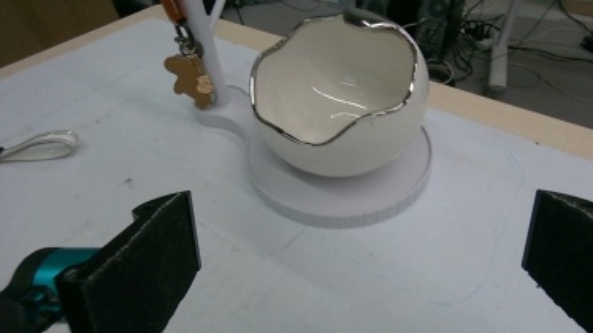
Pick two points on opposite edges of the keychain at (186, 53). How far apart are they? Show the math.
Real span ≈ 3.6 cm
Opposite edges: (165, 60), (201, 49)
Apparent span = √((201 − 165)² + (60 − 49)²) = 38 px
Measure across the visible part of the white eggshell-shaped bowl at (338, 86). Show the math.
Real span ≈ 12.5 cm
Opposite edges: (255, 113), (427, 77)
Apparent span = √((427 − 255)² + (113 − 77)²) = 176 px
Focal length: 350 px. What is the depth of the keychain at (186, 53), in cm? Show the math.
Distance from the camera = focal length × real span / apparent span = 350 × 3.6 / 38 = 33.2 cm
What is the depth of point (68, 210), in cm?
29.0
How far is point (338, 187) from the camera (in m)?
0.278
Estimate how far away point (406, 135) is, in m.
0.243
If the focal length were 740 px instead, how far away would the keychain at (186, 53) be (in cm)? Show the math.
Distance from the camera = focal length × real span / apparent span = 740 × 3.6 / 38 = 70.1 cm
